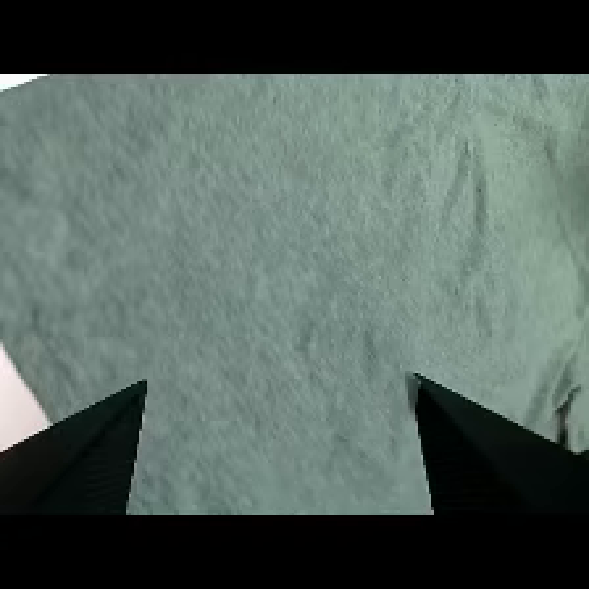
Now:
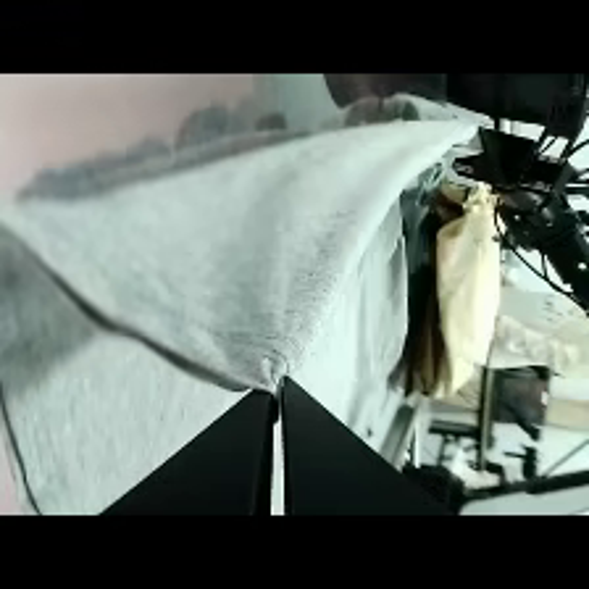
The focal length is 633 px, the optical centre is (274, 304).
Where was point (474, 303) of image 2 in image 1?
out of view
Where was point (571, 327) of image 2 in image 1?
out of view
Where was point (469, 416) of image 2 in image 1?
out of view
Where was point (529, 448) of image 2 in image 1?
out of view
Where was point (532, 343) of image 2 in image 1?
out of view
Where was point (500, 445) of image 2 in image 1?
out of view
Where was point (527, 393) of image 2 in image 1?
out of view
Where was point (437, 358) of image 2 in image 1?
out of view
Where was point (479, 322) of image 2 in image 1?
out of view
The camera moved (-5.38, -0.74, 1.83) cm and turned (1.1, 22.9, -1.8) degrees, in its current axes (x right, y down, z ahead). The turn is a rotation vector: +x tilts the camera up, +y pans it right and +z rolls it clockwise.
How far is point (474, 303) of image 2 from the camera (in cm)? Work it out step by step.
In image 1: out of view, so can't triangulate
Depth ≈ 94.2 cm
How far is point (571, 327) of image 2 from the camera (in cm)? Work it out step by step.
In image 1: out of view, so can't triangulate
Depth ≈ 221.9 cm
